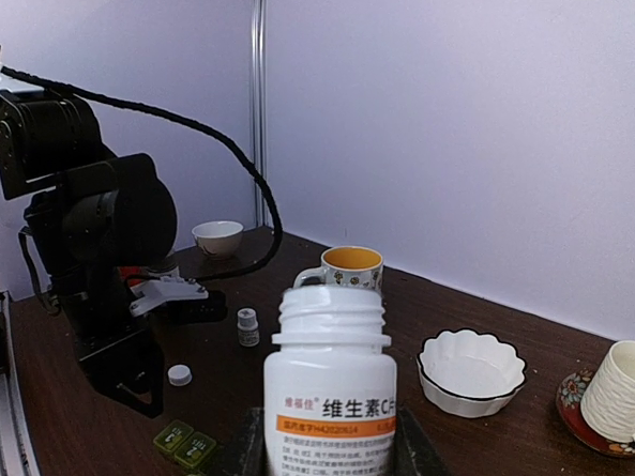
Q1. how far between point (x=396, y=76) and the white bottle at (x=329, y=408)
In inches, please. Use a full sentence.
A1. Going straight from point (x=396, y=76) to the white bottle at (x=329, y=408) covers 28.4 inches.

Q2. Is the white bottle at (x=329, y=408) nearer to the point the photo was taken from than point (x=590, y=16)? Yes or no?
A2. Yes

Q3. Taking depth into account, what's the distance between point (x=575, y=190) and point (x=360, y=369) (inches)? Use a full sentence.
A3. The real-world distance between point (x=575, y=190) and point (x=360, y=369) is approximately 23.5 inches.

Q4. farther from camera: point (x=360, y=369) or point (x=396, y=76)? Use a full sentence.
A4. Between point (x=360, y=369) and point (x=396, y=76), the object deeper in the scene is point (x=396, y=76).

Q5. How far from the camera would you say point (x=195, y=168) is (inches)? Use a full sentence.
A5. Seen from the camera, point (x=195, y=168) lies at a depth of 35.3 inches.

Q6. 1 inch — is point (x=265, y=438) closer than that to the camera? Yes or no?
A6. No

